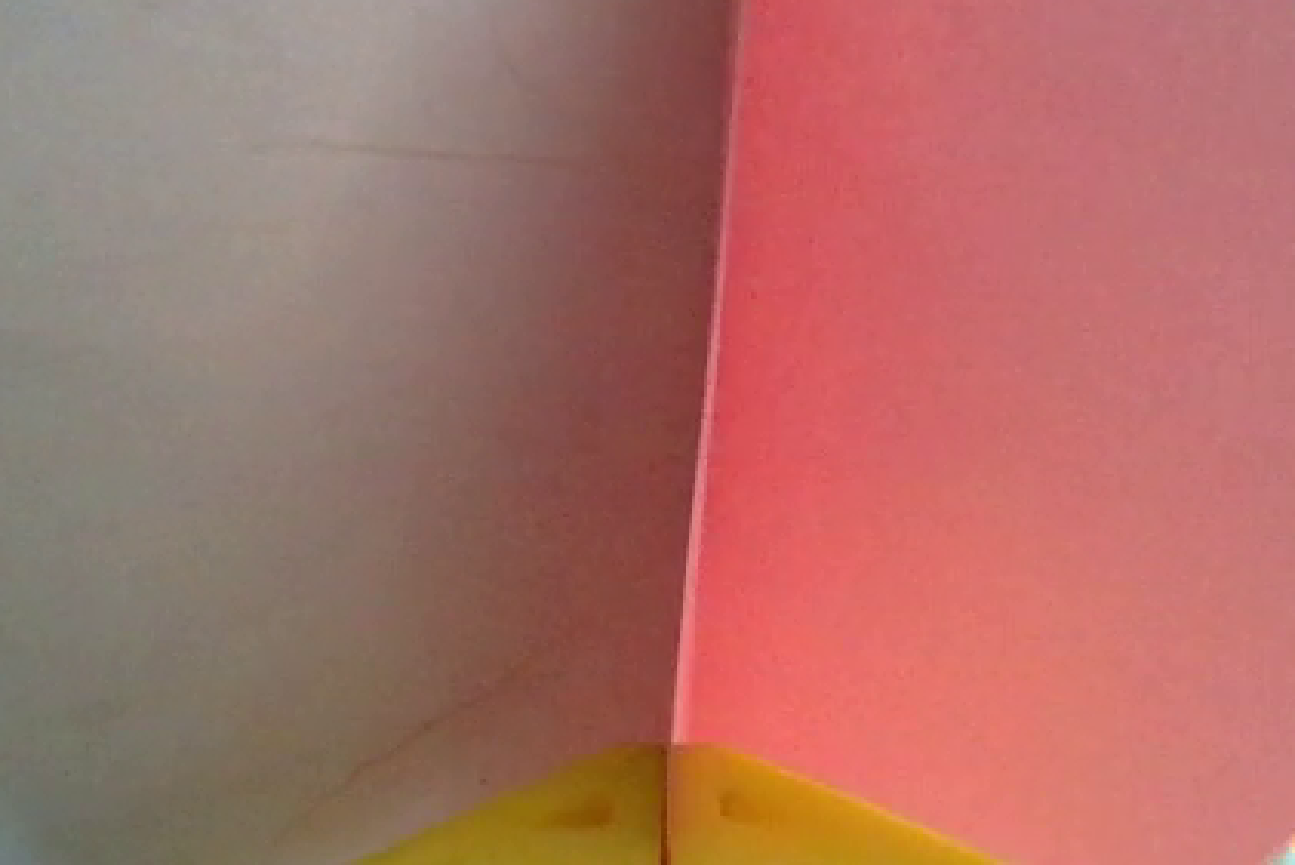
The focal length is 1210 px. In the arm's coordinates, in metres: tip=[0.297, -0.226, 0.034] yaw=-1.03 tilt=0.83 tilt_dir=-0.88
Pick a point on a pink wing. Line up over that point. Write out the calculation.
Pink wing: at (1108, 392)
Where the gripper would land: (512, 713)
Gap right in the image ~ 0.028 m
Gap up in the image ~ 0.031 m
Image right, in the arm's axes = (cos(yaw), sin(yaw)) = (cos(-1.03), sin(-1.03)) = (0.515, -0.857)
Image up, in the arm's axes = (-sin(yaw), cos(yaw)) = (0.857, 0.515)
Move = gap right * image right + gap up * image up = 0.028 * (0.515, -0.857) + 0.031 * (0.857, 0.515) = (0.041, -0.008) m
Goal = tip + move = (0.297, -0.226) + (0.041, -0.008) = (0.338, -0.234) m
Length of the move = sqrt(0.041**2 + (-0.008)**2) = 0.042 m
Already lined up (within 0.02 m)? 0.042 >= 0.02, so no
